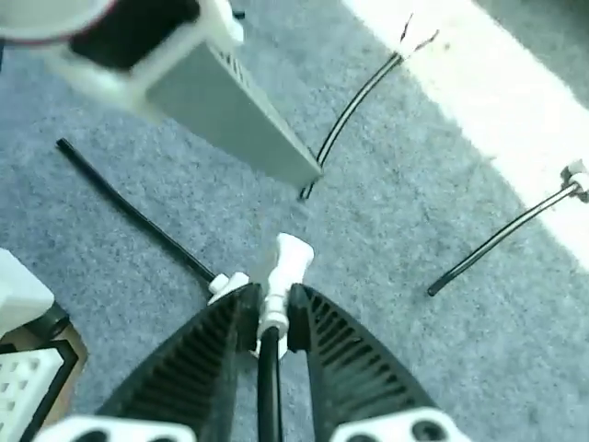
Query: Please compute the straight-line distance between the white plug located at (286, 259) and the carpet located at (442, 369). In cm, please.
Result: 14.5
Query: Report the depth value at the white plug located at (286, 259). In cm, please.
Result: 14.6
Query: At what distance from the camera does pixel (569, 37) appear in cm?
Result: 31.0
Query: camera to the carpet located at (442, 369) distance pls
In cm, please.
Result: 23.9
